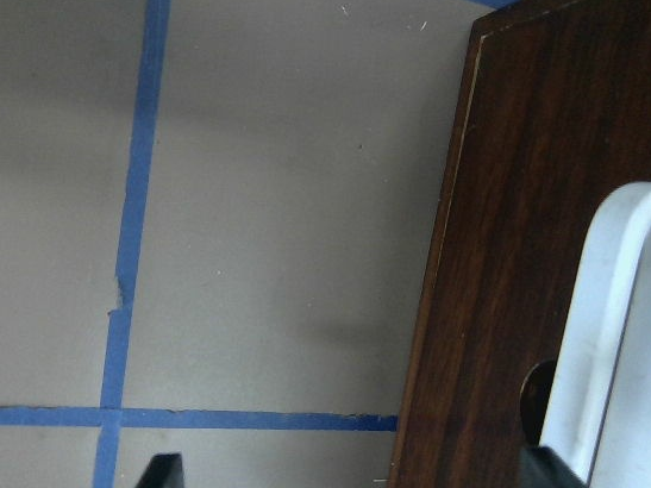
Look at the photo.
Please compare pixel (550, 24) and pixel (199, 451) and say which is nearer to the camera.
Pixel (550, 24) is in front.
